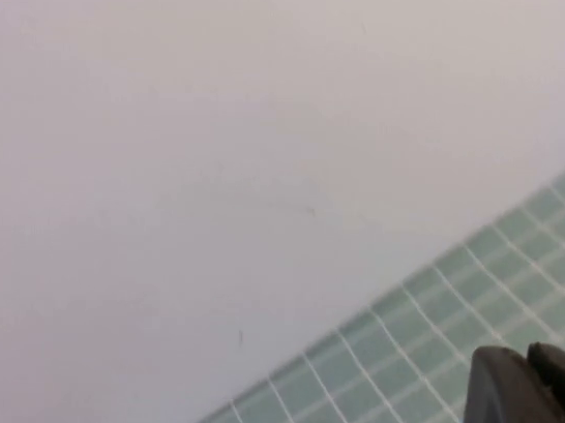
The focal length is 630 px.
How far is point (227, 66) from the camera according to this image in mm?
460

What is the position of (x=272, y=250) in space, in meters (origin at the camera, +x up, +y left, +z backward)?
(-0.038, 0.009, -0.601)

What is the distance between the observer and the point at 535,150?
727mm

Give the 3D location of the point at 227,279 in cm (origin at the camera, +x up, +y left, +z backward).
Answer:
(-6.5, 5.2, -59.3)

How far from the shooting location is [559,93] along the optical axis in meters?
0.685

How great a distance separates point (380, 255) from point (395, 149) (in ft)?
0.463

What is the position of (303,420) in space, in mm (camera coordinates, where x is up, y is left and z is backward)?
(-221, -22, -659)

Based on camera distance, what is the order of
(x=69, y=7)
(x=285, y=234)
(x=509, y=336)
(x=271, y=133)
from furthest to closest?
(x=509, y=336)
(x=285, y=234)
(x=271, y=133)
(x=69, y=7)

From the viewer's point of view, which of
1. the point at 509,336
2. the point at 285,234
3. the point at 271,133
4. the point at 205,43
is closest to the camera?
the point at 205,43

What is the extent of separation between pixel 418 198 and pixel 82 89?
0.380 m

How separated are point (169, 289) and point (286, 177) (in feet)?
0.476

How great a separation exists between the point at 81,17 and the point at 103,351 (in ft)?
1.004

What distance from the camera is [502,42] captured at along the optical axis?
0.594 metres

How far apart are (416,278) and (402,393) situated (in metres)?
0.154

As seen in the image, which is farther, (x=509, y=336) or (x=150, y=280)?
(x=509, y=336)

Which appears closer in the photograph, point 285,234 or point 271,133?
point 271,133

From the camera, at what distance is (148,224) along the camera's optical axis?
509 mm

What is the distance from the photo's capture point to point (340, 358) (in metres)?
0.703

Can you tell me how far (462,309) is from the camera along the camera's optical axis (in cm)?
71.8

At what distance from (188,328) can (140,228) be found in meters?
0.144

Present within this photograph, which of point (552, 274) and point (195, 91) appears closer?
point (195, 91)

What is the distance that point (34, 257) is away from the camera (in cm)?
47.4

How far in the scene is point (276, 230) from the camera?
0.588 m
